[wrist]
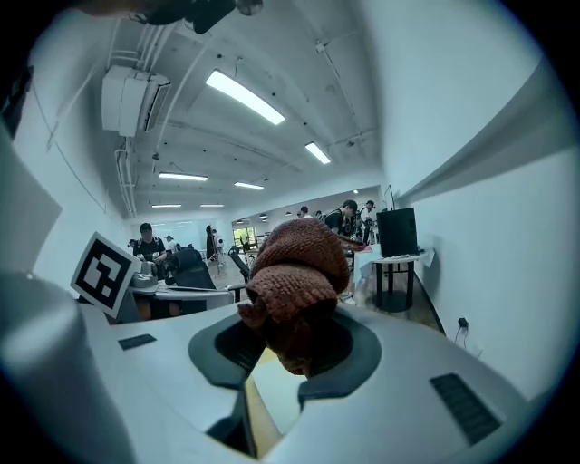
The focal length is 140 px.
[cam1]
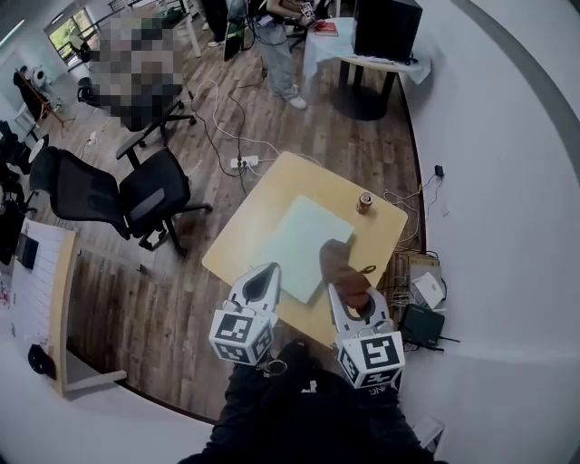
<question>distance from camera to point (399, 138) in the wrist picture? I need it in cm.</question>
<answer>Close to 132 cm.</answer>
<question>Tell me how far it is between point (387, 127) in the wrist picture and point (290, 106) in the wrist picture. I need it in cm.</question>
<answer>The distance is about 178 cm.</answer>
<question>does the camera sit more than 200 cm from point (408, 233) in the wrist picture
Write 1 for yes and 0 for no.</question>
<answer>0</answer>
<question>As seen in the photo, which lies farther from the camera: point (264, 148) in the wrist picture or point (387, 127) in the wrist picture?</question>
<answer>My answer is point (264, 148) in the wrist picture.</answer>
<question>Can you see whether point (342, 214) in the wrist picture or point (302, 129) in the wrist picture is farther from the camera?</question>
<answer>Looks like point (302, 129) in the wrist picture.</answer>
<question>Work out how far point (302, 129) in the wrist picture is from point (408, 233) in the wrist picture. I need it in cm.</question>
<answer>I get 307 cm.</answer>
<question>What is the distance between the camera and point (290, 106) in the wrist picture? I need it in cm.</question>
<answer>Somewhere near 206 cm.</answer>
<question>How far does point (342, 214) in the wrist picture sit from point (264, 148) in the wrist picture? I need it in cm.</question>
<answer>Roughly 302 cm.</answer>
